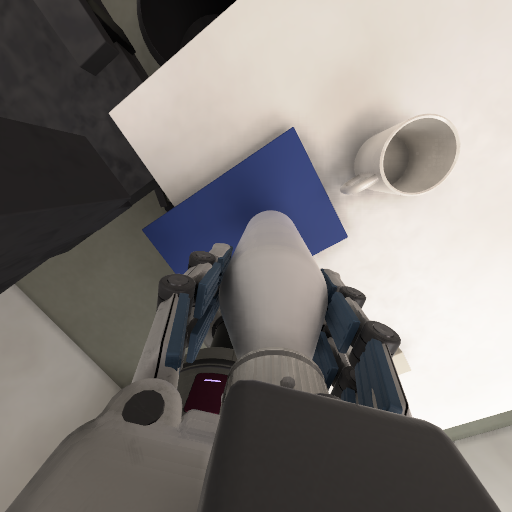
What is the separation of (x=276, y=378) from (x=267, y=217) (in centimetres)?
18.6

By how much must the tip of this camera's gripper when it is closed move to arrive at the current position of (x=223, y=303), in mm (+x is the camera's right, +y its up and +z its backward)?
(-27, 2, 23)

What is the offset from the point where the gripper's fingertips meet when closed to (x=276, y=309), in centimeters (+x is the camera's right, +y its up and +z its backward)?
(0.1, 0.5, 5.1)

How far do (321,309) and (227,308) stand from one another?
0.049 meters

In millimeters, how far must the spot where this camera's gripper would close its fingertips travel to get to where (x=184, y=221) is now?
252

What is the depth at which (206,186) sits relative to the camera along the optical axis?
0.331 m

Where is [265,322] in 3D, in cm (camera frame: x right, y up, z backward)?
(0.4, -2.8, -9.1)

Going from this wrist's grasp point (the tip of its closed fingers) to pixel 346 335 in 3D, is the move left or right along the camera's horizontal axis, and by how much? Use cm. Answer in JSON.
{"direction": "right", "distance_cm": 3.3}

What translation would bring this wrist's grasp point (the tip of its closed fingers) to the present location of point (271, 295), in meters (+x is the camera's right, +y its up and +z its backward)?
(-0.001, 0.010, 0.045)

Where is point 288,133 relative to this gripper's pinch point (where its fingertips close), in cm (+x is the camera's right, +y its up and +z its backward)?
(3.6, 19.6, -15.4)

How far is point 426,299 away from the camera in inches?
16.05

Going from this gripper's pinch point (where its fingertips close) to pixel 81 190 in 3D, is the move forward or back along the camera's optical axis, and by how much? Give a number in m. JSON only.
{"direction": "forward", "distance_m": 0.084}

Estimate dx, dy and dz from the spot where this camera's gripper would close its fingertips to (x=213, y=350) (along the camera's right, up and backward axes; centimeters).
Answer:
(-11.9, -21.7, -42.5)

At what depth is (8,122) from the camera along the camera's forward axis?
195mm

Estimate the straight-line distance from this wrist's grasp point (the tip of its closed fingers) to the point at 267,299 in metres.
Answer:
0.048

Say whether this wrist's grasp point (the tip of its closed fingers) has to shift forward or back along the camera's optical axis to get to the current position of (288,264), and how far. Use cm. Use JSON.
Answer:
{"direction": "back", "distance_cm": 2.9}

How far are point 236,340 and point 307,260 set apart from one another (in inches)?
2.37

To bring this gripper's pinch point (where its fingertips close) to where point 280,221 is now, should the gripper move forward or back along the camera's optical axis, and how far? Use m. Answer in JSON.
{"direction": "forward", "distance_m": 0.068}

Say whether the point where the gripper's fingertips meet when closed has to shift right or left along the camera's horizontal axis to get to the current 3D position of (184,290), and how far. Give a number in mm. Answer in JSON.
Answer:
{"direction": "left", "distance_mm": 37}

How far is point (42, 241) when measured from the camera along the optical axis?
252 millimetres
